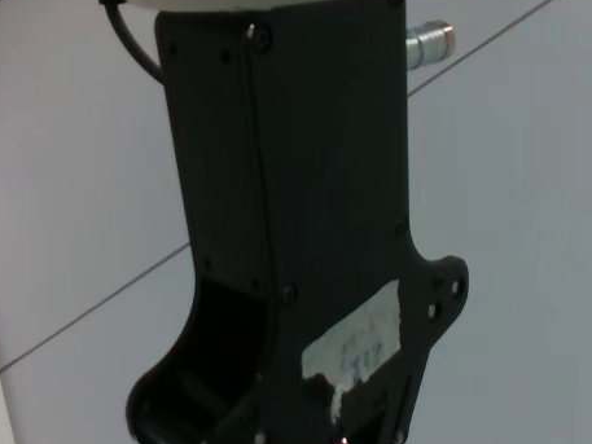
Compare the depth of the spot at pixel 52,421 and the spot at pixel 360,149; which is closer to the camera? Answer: The spot at pixel 360,149
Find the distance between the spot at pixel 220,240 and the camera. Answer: ~5.3 inches
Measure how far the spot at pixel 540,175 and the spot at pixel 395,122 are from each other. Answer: ~14.8 inches
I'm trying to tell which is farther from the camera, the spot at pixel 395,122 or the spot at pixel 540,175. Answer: The spot at pixel 540,175
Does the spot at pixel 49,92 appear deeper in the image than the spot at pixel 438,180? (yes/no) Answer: Yes
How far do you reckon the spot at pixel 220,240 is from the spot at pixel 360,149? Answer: ~1.1 inches
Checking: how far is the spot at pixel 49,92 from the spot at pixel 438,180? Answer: ~15.8 inches
